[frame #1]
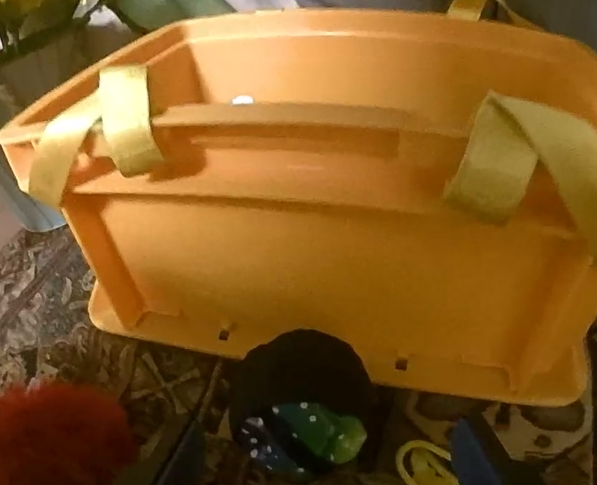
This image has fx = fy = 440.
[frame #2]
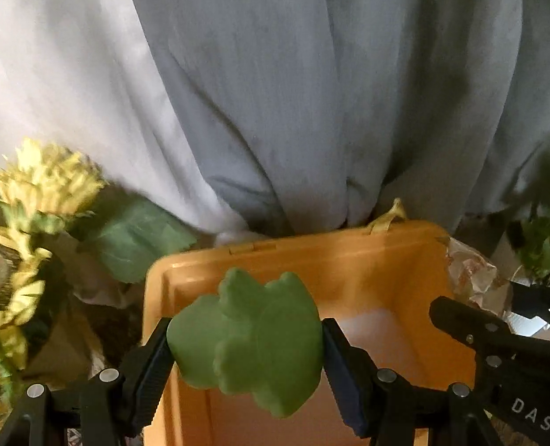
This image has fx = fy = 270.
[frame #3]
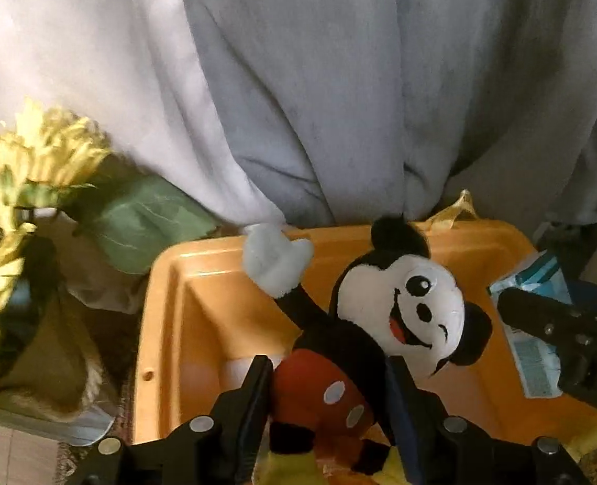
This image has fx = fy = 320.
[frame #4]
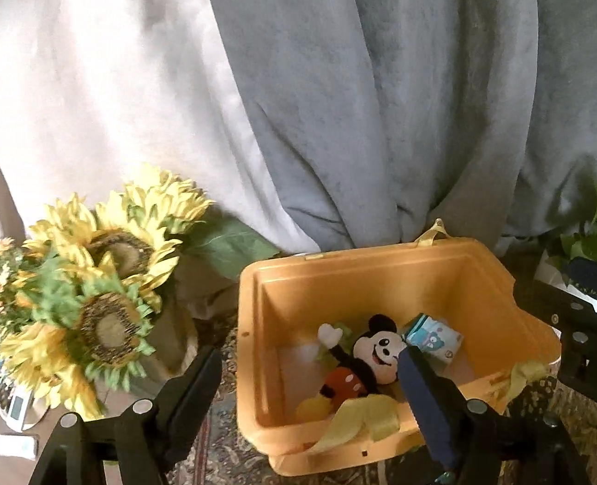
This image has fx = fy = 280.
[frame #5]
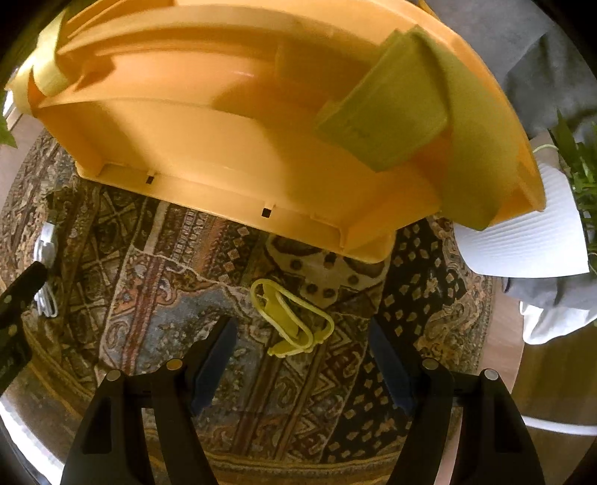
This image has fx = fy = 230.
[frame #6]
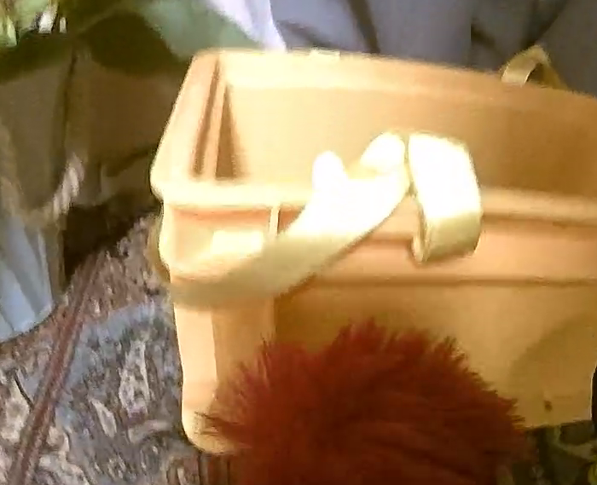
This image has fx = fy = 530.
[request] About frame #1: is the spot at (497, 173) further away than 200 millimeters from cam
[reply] no
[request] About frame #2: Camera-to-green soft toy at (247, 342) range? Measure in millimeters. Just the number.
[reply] 77
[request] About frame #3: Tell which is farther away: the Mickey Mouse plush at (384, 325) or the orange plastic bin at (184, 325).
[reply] orange plastic bin
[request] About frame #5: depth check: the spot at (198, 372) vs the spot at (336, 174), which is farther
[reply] spot at (336, 174)
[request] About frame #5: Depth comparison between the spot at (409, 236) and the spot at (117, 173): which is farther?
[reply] spot at (409, 236)
